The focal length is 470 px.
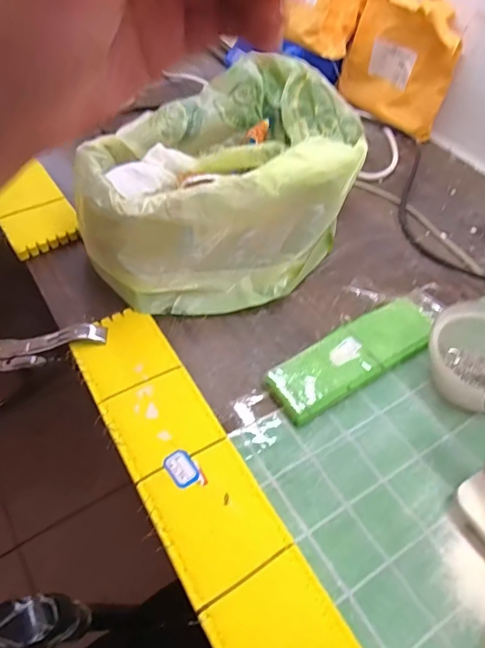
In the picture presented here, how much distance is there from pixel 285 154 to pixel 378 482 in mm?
318

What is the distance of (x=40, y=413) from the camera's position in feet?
3.65

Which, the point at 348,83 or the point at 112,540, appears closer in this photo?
the point at 348,83

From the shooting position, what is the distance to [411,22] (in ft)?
2.02

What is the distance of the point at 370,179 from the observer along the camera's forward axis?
0.64 metres

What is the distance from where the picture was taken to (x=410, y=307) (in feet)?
1.58

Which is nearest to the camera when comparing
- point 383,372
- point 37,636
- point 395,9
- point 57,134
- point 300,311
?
point 57,134

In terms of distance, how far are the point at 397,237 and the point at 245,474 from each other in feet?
1.14

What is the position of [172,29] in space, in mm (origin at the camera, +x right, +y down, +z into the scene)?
(-31, -132, 214)

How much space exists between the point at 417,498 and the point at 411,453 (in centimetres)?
3.9

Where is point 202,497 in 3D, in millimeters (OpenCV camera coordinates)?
(-30, 132, 360)

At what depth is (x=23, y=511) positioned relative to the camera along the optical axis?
1010mm

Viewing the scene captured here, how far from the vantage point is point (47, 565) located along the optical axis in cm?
96.5

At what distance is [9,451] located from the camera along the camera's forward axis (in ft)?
3.52

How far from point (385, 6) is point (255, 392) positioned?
55.6 centimetres

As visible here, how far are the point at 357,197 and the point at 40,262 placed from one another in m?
0.40

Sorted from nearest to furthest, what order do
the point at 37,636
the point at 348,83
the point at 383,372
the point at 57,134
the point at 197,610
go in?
the point at 57,134, the point at 197,610, the point at 37,636, the point at 383,372, the point at 348,83

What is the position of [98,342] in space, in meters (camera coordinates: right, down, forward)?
(-0.134, 0.017, 0.443)

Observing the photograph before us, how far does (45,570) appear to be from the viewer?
95.9 centimetres

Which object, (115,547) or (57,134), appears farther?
(115,547)

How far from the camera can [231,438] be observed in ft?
1.32

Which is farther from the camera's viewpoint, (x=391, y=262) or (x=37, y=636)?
(x=391, y=262)

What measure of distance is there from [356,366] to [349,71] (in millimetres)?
521
